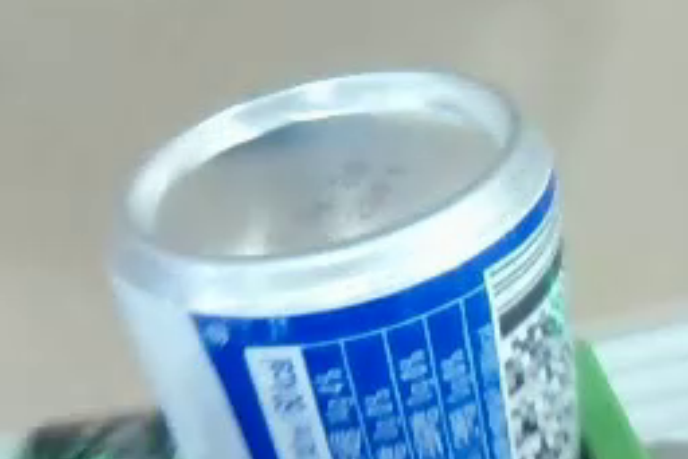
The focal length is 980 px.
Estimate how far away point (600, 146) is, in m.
0.349
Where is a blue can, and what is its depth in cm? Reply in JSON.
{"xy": [372, 377], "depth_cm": 9.3}
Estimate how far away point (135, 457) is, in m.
0.546
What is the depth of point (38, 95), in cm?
32.0
